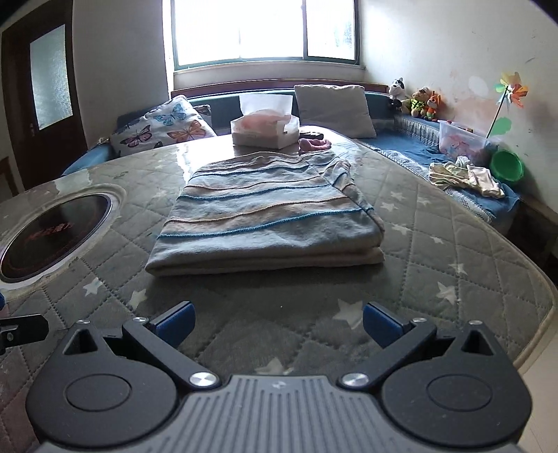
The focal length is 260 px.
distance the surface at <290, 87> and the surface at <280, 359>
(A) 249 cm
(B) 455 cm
(A) 249 cm
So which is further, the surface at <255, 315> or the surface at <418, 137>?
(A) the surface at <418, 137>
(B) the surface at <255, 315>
(A) the surface at <418, 137>
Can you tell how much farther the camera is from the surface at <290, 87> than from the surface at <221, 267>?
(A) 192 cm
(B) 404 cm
(A) 192 cm
